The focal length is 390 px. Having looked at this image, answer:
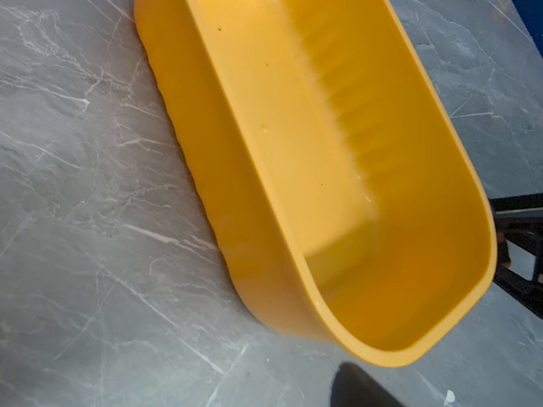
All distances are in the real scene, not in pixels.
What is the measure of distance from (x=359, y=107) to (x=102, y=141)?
0.634 feet

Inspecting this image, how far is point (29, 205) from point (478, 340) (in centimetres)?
33.7

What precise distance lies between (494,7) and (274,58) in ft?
1.494

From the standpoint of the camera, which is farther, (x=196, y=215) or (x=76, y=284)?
(x=196, y=215)

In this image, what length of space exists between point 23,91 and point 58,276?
0.090m

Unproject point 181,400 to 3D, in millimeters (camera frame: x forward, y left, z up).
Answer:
(190, 44, -88)

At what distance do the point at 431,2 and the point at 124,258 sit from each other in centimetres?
46.7

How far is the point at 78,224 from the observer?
174 mm

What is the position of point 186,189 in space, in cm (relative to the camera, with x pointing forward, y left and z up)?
(22.0, 4.9, 0.8)

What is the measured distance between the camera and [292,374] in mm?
238

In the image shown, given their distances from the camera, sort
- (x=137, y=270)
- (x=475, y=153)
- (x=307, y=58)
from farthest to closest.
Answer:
1. (x=475, y=153)
2. (x=307, y=58)
3. (x=137, y=270)

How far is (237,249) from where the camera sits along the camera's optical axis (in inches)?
8.04

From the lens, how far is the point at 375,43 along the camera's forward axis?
29.2cm

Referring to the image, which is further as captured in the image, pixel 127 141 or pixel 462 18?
pixel 462 18

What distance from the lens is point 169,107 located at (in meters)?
0.216

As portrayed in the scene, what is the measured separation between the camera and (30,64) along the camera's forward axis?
17.4 cm

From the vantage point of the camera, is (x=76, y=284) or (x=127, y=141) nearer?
(x=76, y=284)

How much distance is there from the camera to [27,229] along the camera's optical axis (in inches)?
6.19

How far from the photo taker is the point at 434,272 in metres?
0.277

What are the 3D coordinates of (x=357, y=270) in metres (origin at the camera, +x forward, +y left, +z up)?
(0.291, -0.052, -0.040)

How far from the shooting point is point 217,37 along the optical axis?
267mm

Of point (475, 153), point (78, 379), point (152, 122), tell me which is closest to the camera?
point (78, 379)

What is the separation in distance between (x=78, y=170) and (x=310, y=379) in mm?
170
